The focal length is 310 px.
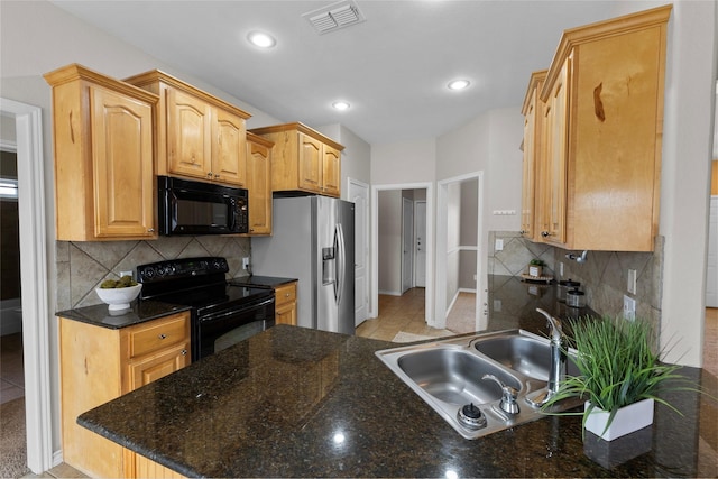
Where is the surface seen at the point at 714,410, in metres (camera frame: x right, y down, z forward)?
(0.94, 0.45, 0.82)

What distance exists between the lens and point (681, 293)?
1.09 meters

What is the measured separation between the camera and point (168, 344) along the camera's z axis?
1.81 meters

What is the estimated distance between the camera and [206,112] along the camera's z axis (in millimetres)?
2299

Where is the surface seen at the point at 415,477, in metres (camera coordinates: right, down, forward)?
(0.11, 0.45, 0.59)

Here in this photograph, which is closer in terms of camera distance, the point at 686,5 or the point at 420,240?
the point at 686,5

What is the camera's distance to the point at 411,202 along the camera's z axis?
6.89 meters

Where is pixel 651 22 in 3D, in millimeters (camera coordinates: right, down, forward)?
(1078, -798, 1143)

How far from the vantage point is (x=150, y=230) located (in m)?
1.98

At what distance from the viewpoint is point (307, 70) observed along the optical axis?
2523mm

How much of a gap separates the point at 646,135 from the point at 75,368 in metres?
2.95

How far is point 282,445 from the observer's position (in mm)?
680

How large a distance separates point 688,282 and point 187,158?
2.68m

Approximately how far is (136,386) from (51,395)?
627 mm

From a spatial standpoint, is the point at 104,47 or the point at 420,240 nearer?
the point at 104,47

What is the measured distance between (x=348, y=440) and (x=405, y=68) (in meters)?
2.61

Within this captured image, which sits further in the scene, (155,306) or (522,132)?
(522,132)

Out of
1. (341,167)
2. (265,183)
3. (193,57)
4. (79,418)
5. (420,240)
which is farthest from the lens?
(420,240)

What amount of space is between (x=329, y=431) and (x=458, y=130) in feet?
12.6

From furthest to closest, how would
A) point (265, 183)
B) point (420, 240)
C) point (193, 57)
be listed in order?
point (420, 240) → point (265, 183) → point (193, 57)

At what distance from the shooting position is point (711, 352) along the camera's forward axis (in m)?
1.33

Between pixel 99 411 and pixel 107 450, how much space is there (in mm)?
1228

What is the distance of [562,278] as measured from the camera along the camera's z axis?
2.65m
